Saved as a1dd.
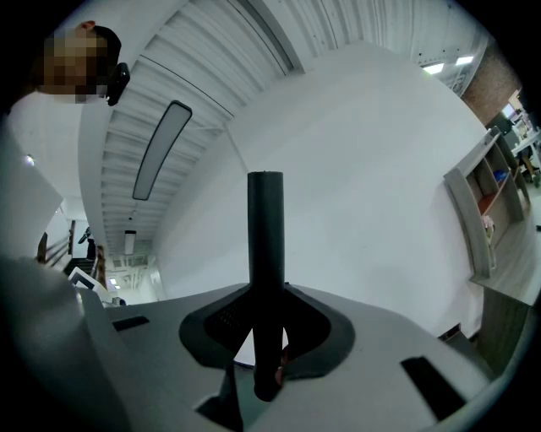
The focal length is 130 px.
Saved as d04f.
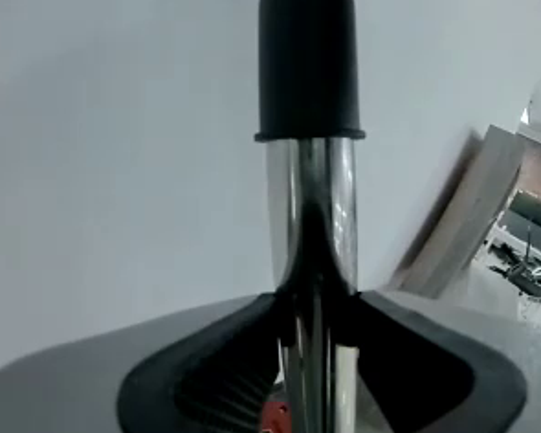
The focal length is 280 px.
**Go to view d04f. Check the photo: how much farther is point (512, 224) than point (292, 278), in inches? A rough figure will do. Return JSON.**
{"result_in": 102}

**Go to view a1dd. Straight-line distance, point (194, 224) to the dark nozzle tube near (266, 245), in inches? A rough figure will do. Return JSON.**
{"result_in": 60}

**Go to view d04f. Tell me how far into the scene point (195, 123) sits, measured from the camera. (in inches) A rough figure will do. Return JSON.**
{"result_in": 10}

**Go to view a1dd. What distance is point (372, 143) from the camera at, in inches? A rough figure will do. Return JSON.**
{"result_in": 23}

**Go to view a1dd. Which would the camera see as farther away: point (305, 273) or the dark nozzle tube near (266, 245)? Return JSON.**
{"result": "point (305, 273)"}

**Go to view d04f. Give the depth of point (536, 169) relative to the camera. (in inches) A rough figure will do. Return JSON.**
{"result_in": 182}

